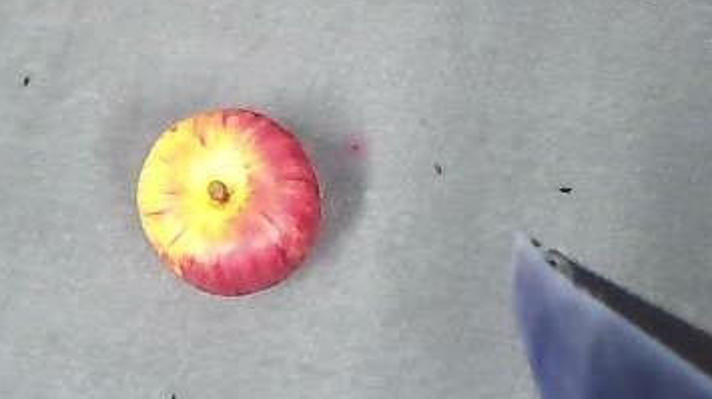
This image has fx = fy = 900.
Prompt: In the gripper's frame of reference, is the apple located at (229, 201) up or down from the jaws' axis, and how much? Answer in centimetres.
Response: 9 cm down.

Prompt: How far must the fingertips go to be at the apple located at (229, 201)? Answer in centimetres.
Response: 20 cm.

